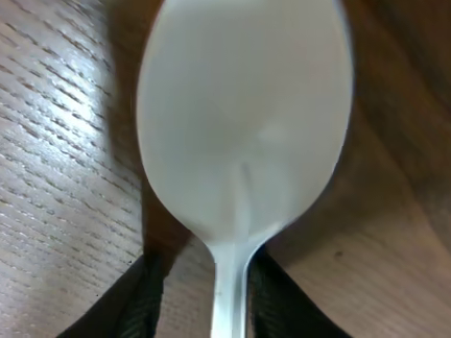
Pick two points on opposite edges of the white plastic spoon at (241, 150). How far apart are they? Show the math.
Real size ≈ 4.3 cm
Opposite edges: (140, 150), (340, 150)
Apparent size = 340 - 140 = 200 px
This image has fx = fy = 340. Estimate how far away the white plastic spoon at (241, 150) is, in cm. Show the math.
Distance from the camera = focal length * real size / apparent size = 340 * 4.3 / 200 = 7.3 cm
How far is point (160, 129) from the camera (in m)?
0.070
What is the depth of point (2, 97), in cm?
7.0
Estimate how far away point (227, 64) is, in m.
0.064
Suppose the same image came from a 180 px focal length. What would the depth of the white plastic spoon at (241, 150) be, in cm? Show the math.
Distance from the camera = focal length * real size / apparent size = 180 * 4.3 / 200 = 3.9 cm
